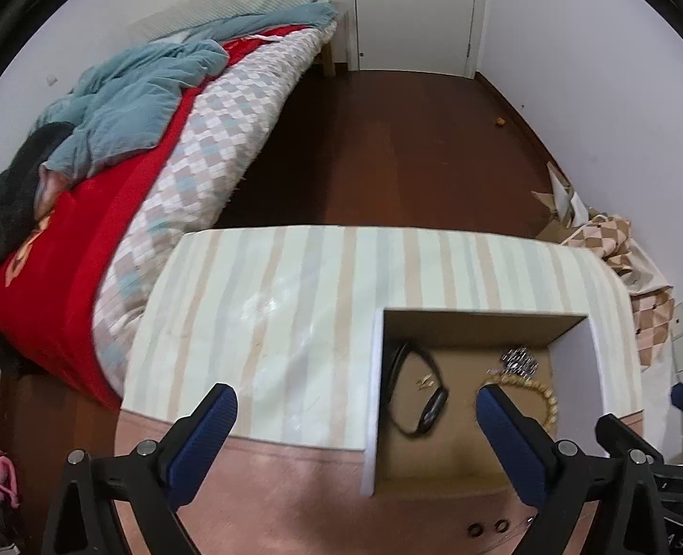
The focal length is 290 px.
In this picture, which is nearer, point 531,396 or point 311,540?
point 311,540

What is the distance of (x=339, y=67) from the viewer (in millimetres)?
1729

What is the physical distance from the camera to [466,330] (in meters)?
0.205

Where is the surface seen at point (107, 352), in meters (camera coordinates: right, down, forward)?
(-0.272, 0.079, 0.248)

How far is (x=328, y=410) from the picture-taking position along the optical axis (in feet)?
0.717

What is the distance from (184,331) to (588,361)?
1.210 feet

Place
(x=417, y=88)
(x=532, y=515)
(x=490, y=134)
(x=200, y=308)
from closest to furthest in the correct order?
(x=532, y=515)
(x=200, y=308)
(x=490, y=134)
(x=417, y=88)

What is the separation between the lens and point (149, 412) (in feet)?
0.720

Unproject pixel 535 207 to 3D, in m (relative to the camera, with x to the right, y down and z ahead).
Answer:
(0.744, -0.286, 0.927)

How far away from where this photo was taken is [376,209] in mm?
942

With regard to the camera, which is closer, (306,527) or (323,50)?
(306,527)

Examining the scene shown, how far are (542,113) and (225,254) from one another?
4.878 ft

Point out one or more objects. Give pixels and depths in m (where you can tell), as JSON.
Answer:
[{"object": "bed", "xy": [171, 167], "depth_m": 0.392}, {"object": "white walls", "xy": [590, 73]}]

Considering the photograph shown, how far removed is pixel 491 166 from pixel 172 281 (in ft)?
3.977

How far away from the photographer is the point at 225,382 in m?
0.235

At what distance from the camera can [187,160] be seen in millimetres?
404

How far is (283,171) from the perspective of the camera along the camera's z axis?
42.97 inches

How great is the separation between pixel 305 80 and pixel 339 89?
1.091ft
